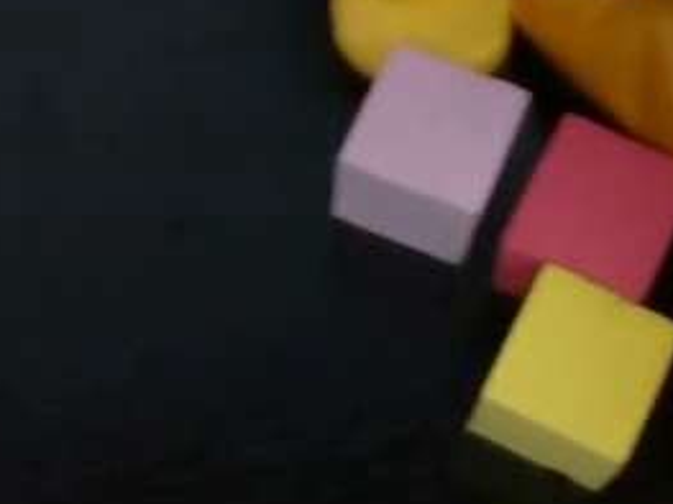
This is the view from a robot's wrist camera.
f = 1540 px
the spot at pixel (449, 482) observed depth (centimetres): 37.6
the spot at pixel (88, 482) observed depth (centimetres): 37.4
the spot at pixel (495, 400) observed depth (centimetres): 34.9
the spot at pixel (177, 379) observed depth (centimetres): 38.5
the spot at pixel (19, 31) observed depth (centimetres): 42.1
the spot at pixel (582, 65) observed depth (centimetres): 40.3
